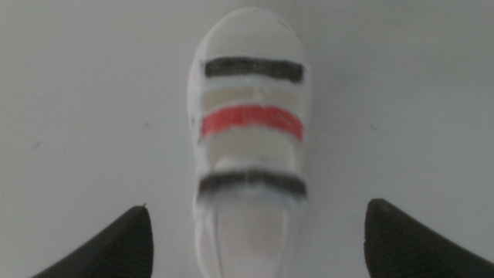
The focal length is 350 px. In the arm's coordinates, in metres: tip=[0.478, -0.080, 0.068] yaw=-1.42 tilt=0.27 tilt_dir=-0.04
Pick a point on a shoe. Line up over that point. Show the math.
Shoe: pixel (248, 132)
Spot straight below the gripper: (255, 198)
Gap right in the picture ~ -0.002 m
Gap up in the picture ~ 0.029 m
Picture right, in the arm's axes = (cos(yaw), sin(yaw)) = (cos(-1.42), sin(-1.42)) = (0.150, -0.989)
Picture up, in the arm's axes = (-sin(yaw), cos(yaw)) = (0.989, 0.150)
Move = gap right * picture right + gap up * picture up = -0.002 * (0.150, -0.989) + 0.029 * (0.989, 0.150) = (0.028, 0.006) m
Target = tip + move = (0.478, -0.080) + (0.028, 0.006) = (0.506, -0.074) m
Length of the move = sqrt(0.028**2 + 0.006**2) = 0.029 m
Lined up before moving (within 0.02 m)? 0.029 >= 0.02, so no
